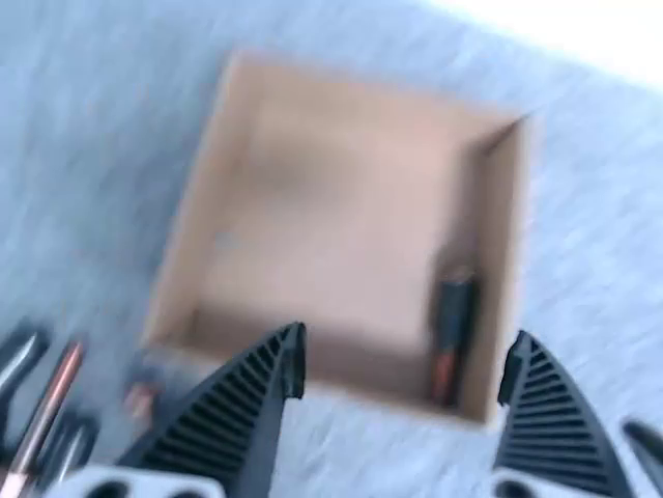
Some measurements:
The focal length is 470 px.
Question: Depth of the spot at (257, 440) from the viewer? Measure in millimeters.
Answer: 88 mm

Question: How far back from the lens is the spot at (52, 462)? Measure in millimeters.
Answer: 215 mm

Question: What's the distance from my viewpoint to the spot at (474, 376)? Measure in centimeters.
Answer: 21.8 cm

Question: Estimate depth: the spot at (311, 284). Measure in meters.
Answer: 0.248 m

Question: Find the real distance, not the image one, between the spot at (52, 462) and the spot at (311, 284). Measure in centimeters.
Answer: 14.5 cm

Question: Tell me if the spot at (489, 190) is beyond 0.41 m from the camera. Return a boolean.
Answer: false

